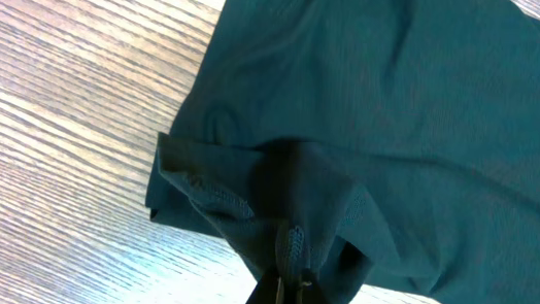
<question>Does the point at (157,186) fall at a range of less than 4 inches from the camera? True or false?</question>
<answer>false</answer>
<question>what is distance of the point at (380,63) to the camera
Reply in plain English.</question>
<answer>I'd estimate 8.7 inches.</answer>
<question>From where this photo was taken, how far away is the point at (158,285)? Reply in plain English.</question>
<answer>About 9.3 inches.</answer>
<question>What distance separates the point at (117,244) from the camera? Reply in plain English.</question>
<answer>Depth: 9.2 inches.</answer>
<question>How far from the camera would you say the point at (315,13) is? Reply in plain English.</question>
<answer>8.5 inches from the camera.</answer>
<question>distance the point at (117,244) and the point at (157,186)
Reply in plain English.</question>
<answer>Roughly 2.1 inches.</answer>
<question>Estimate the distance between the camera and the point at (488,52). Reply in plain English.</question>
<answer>8.7 inches or so.</answer>
